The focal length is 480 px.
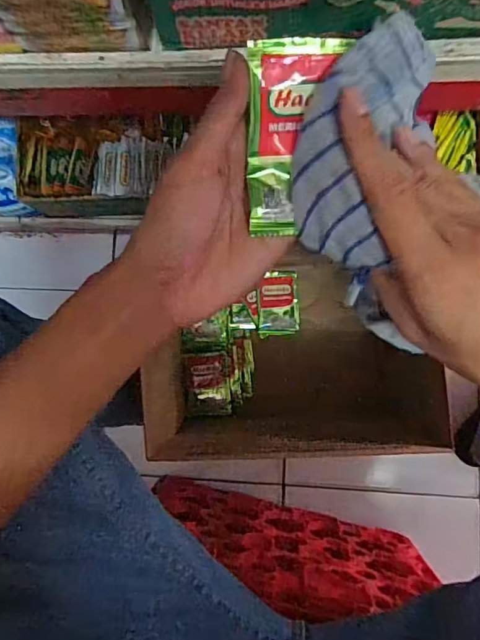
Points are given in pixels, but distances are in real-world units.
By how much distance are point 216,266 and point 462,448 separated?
1.963ft

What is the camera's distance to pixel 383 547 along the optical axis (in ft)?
2.232

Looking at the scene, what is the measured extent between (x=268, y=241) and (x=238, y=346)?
52.3 cm

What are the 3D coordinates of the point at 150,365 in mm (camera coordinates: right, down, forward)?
(-99, 49, 525)

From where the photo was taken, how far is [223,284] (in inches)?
10.42

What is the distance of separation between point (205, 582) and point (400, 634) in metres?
0.154

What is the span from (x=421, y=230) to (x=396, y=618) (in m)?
0.320

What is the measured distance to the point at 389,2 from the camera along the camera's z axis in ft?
0.844

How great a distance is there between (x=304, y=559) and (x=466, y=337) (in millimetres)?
442

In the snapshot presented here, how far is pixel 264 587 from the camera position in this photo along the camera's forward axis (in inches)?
19.91

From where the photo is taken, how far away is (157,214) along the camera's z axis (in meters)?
0.236

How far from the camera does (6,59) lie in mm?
310

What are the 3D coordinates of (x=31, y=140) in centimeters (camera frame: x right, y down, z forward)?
(-29.5, -25.3, 65.3)

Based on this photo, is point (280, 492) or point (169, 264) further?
point (280, 492)

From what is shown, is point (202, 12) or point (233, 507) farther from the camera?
point (233, 507)

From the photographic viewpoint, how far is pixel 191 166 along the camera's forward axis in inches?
8.88

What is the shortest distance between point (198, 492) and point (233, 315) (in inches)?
10.78

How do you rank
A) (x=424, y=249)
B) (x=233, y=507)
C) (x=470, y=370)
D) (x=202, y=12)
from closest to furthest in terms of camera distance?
(x=424, y=249) → (x=470, y=370) → (x=202, y=12) → (x=233, y=507)

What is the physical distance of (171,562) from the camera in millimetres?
390

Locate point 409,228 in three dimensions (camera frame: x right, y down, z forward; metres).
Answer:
(0.080, -0.044, 0.227)

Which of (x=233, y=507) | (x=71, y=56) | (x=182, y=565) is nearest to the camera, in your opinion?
(x=71, y=56)

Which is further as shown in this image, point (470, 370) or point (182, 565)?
point (182, 565)

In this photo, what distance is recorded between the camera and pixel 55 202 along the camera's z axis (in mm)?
661
